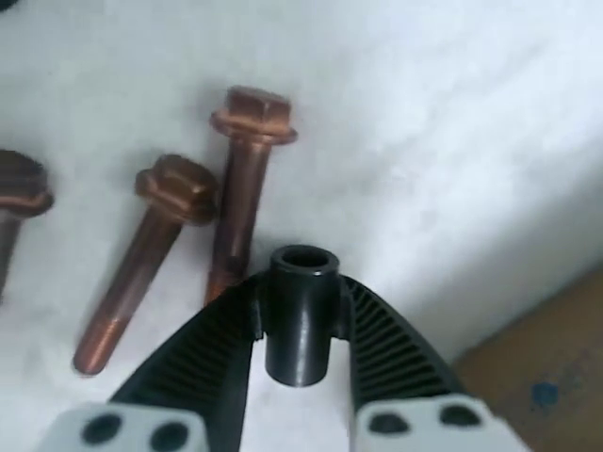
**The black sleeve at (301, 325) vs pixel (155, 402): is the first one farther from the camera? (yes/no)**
yes

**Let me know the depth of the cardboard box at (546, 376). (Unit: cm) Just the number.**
11.3

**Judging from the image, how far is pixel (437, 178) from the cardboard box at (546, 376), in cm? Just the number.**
6.0

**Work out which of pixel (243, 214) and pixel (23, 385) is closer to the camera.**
pixel (243, 214)

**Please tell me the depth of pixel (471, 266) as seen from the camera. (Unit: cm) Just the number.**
12.7

